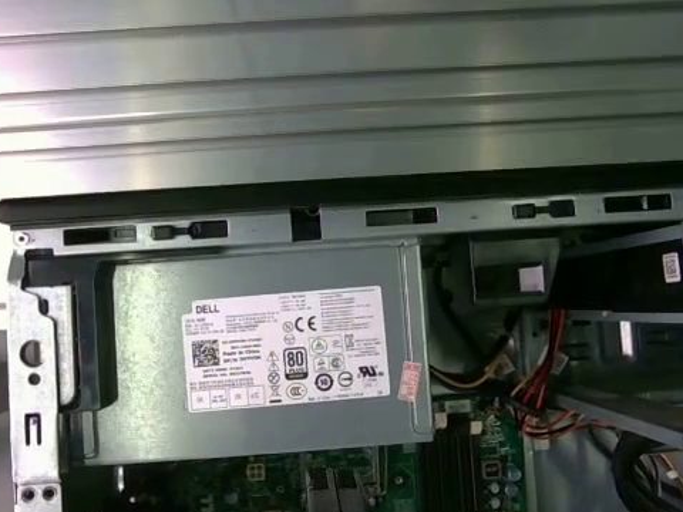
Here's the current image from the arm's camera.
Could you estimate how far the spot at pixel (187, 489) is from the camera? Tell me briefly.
I'd say 337 mm.
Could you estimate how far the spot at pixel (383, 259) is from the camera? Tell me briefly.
I'd say 221 mm.
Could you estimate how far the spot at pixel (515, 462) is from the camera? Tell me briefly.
I'd say 362 mm.
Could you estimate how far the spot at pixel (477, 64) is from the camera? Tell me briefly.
I'd say 403 mm.
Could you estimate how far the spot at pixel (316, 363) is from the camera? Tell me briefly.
I'd say 215 mm.
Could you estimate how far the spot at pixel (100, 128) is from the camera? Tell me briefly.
I'd say 370 mm.
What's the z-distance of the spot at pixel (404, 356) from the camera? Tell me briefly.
Roughly 218 mm.
